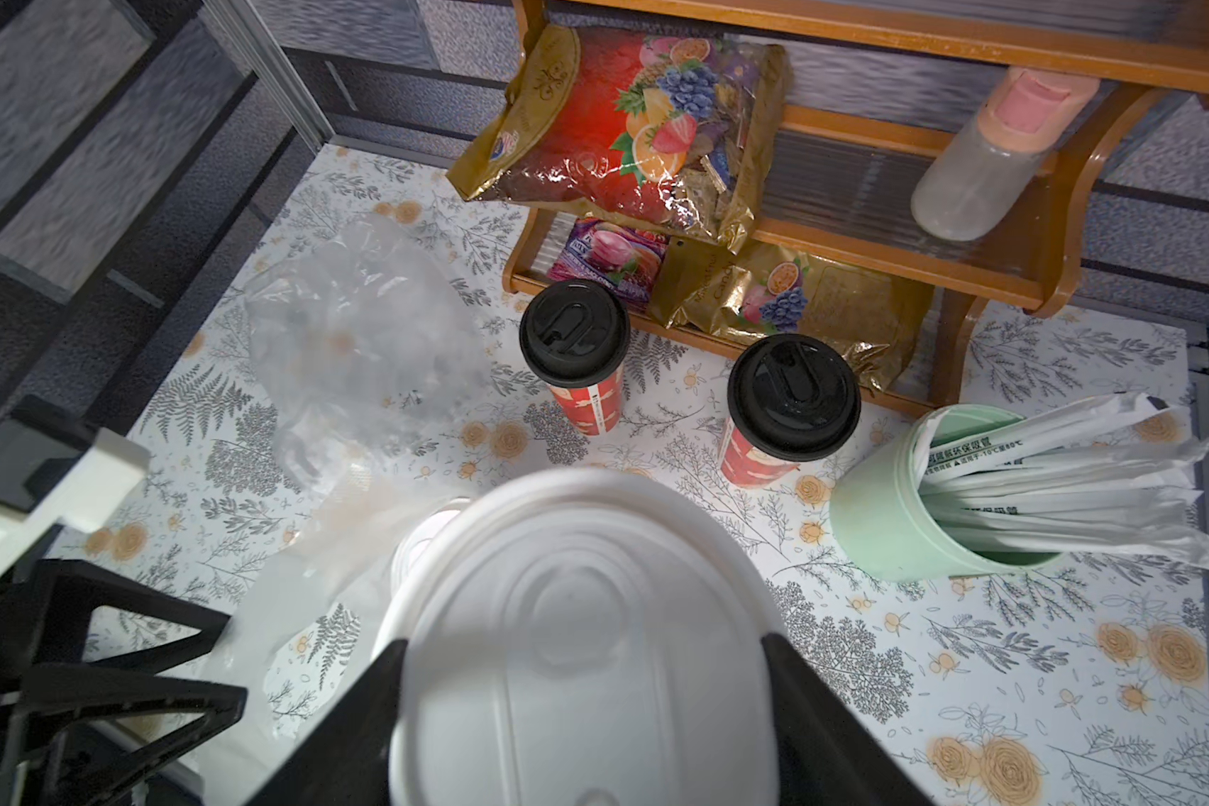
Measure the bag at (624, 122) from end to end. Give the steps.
Physical size: about 23.3 cm
Opposite edges: (507, 101), (771, 150)
Size in the image = sqrt((771 - 507)^2 + (150 - 101)^2) = 269 px
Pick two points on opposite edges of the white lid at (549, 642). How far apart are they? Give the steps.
Physical size: about 7.0 cm
Opposite edges: (377, 642), (758, 642)
Size in the image = 758 - 377 = 381 px
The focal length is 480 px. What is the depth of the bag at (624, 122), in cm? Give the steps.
Distance from the camera = focal length * physical size / size in the image = 480 * 23.3 / 269 = 41.6 cm
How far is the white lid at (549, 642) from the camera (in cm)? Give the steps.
Distance from the camera = focal length * physical size / size in the image = 480 * 7.0 / 381 = 8.8 cm
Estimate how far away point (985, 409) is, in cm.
33.6
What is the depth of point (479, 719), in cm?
8.1
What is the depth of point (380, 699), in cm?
8.0
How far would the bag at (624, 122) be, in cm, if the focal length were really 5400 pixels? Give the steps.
Distance from the camera = focal length * physical size / size in the image = 5400 * 23.3 / 269 = 467.7 cm
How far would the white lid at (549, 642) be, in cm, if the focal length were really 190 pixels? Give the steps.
Distance from the camera = focal length * physical size / size in the image = 190 * 7.0 / 381 = 3.5 cm
